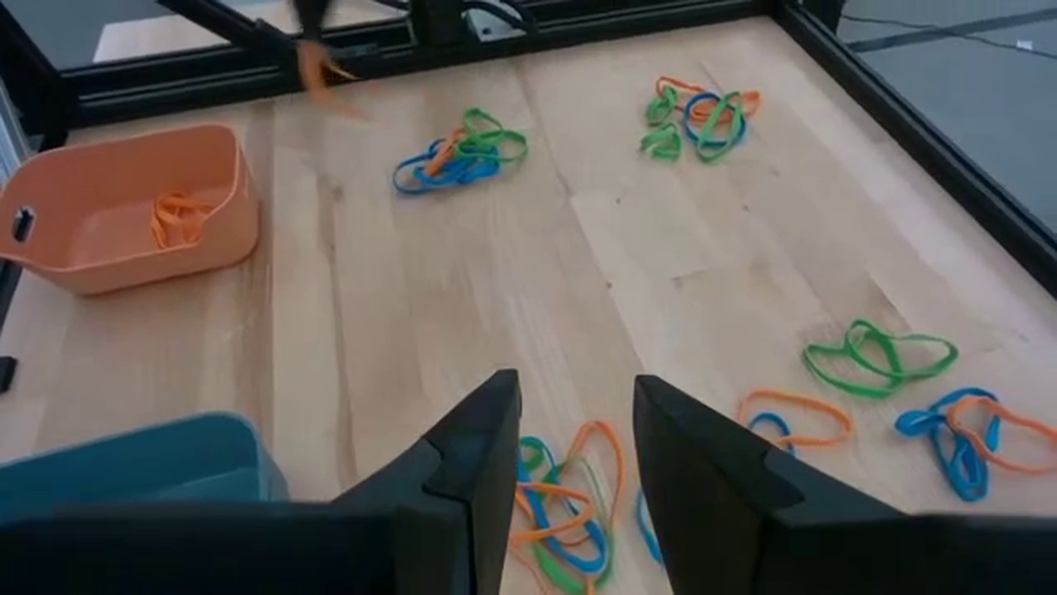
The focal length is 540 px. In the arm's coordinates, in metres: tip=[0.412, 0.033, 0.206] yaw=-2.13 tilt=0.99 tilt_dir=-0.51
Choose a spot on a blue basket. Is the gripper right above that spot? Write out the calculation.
Blue basket: pixel (195, 456)
Where the gripper would land: (579, 574)
Offset right in the image ≈ -0.205 m
Offset up in the image ≈ 0.052 m
Image right, in the arm's axes = (cos(yaw), sin(yaw)) = (cos(-2.13), sin(-2.13)) = (-0.531, -0.848)
Image up, in the arm's axes = (-sin(yaw), cos(yaw)) = (0.848, -0.531)
Move = offset right * image right + offset up * image up = -0.205 * (-0.531, -0.848) + 0.052 * (0.848, -0.531) = (0.153, 0.146) m
New position = tip + move = (0.412, 0.033) + (0.153, 0.146) = (0.565, 0.179) m
Length of the move = sqrt(0.153^2 + 0.146^2) = 0.211 m
Lined up (within 0.02 m)? 0.211 >= 0.02, so no
